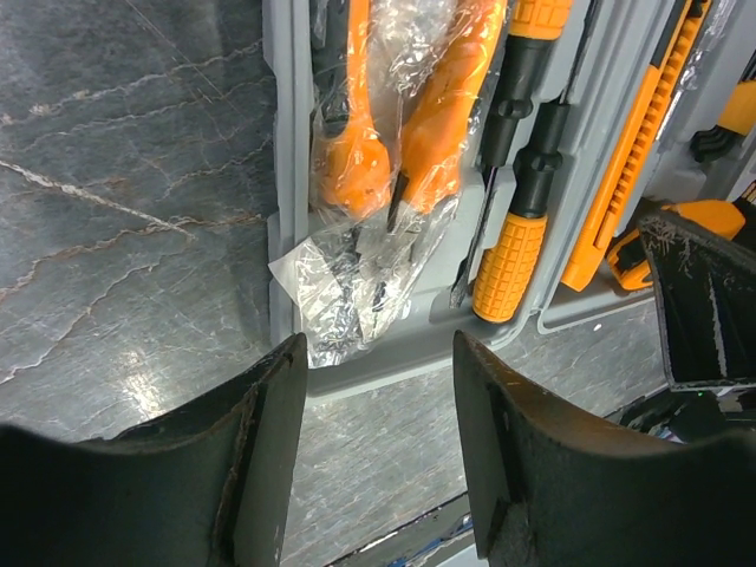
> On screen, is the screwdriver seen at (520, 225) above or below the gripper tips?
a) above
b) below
a
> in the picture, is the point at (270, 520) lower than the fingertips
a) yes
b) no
a
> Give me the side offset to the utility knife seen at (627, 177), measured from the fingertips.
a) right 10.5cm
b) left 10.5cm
a
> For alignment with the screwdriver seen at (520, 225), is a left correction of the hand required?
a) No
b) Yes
a
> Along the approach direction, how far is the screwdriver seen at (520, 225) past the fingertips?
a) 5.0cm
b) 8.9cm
a
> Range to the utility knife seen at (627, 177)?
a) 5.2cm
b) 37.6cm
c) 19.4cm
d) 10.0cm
c
